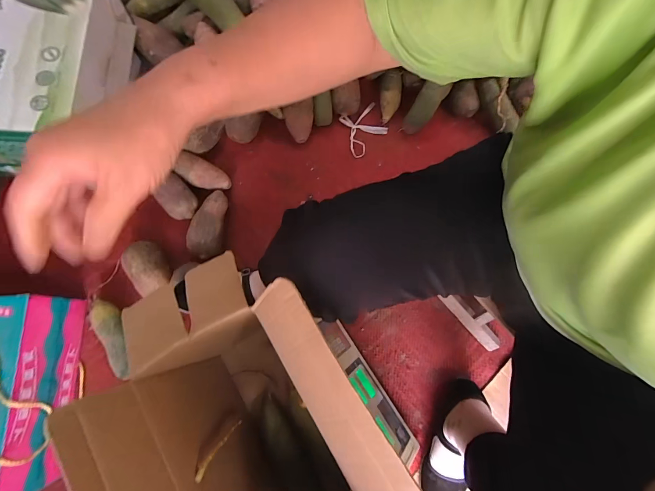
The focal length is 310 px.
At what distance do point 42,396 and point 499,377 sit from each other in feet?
2.866

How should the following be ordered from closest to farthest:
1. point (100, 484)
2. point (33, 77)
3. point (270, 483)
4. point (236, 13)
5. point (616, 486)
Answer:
point (100, 484) < point (616, 486) < point (270, 483) < point (33, 77) < point (236, 13)

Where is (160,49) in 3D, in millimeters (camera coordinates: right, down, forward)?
(-396, -463, 722)

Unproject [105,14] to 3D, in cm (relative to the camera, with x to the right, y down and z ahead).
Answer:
(-41.6, -43.4, 57.3)

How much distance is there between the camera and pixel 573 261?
0.785 ft

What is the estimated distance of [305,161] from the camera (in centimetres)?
76.5

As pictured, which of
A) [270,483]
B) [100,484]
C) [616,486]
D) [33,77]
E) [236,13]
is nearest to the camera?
[100,484]

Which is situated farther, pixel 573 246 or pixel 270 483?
pixel 270 483

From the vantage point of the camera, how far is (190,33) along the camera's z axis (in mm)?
730

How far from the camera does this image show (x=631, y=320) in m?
0.216

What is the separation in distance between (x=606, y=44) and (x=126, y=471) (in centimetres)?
41.8

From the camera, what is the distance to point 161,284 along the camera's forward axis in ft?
2.079

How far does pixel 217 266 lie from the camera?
367 mm

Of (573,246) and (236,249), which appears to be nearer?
(573,246)

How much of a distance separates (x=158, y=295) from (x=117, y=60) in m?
0.585

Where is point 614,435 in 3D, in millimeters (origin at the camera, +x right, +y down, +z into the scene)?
(328, 217, 352)

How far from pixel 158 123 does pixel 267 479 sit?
1.567 feet

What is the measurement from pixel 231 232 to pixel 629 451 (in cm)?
72.8

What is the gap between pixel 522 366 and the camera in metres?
0.438

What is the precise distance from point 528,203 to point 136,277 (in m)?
0.674

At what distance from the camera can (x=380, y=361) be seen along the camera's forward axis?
65.6 centimetres

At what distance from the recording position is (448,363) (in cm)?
67.0

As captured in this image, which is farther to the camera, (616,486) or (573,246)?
(616,486)
